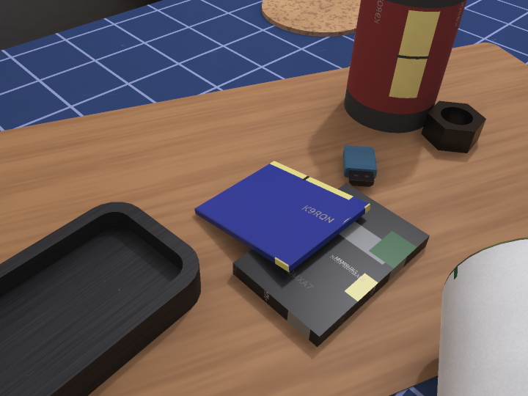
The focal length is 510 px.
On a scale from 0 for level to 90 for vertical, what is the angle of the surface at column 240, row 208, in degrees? 11
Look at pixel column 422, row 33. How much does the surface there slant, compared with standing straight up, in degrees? 0
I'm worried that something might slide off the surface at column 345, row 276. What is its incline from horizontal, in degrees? 0
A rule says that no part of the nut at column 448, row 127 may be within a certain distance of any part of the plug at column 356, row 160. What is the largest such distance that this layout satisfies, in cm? 4
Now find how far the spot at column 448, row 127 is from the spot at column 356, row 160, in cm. 6
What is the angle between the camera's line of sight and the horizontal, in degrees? 43
